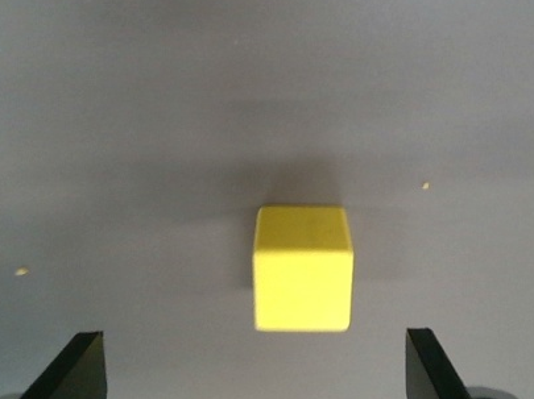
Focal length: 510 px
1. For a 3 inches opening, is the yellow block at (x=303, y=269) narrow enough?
Yes
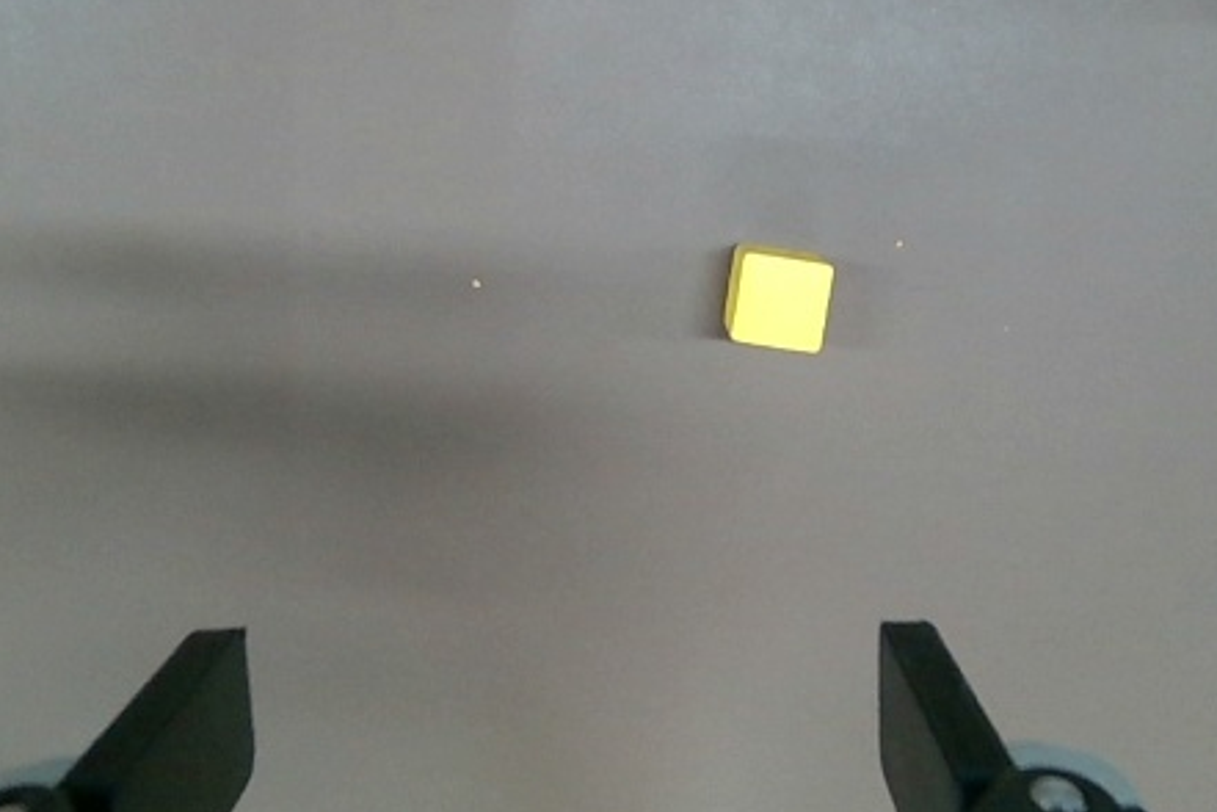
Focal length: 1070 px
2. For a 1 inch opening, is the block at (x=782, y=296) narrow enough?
No
